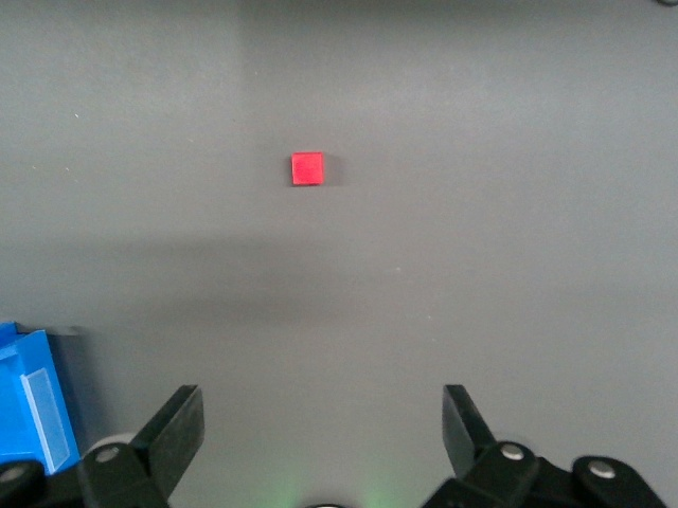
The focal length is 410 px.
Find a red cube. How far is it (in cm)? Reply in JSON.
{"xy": [307, 163], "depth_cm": 50.2}
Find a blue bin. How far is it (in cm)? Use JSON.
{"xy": [36, 431], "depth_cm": 54.9}
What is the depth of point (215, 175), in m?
0.528
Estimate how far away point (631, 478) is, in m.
0.093
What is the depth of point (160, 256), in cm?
56.1
